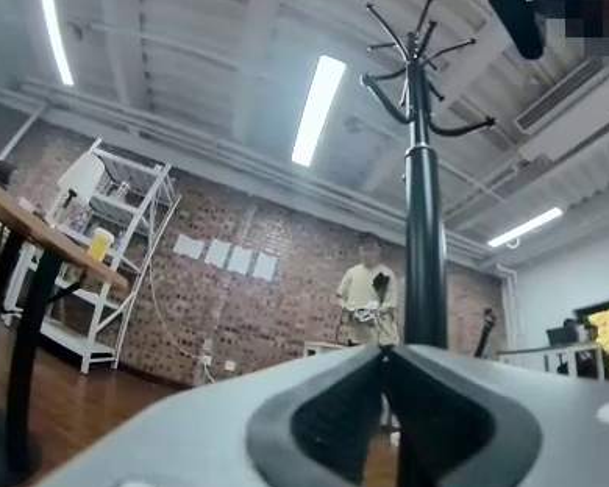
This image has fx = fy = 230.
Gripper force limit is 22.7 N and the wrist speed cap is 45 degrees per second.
Question: What's the 3D distance the surface at (431, 49) to the pole at (419, 227), in feet?
Answer: 6.7

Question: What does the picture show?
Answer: A tilted, low view of a room with a brick wall, a dark coat stand, white shelves, a table and a person standing in the background, with part of a gripper in front.

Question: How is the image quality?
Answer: Slightly soft, with bright, glaring ceiling lights.

Question: Which object has the greater depth, the surface at (431, 49) or the surface at (156, 247)?
Answer: surface at (156, 247)

Question: Give the depth of the pole at (419, 227) relative to the camera. Give it in feet.
Answer: 0.9

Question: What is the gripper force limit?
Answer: The gripper force limit is 22.7 N.

Question: Estimate how far from the lens the surface at (358, 152) is. Give it in feet.
Answer: 8.5

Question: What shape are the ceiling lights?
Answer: They are long, thin rectangles.

